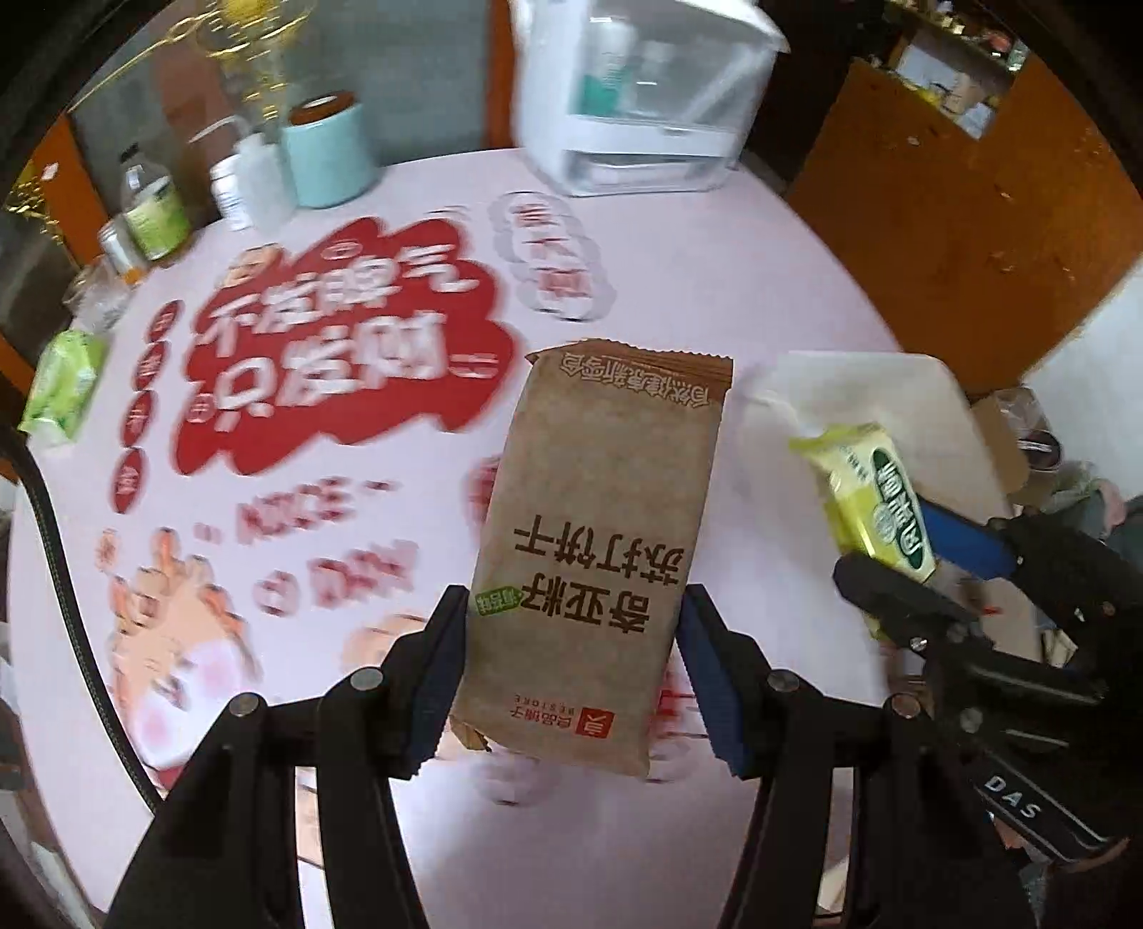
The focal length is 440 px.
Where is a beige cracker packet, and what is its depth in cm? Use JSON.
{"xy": [589, 534], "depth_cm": 11.6}
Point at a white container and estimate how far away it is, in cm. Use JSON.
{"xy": [641, 111], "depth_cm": 33.9}
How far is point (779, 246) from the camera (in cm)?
45.6
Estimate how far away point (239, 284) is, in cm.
34.0
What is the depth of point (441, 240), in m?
0.382
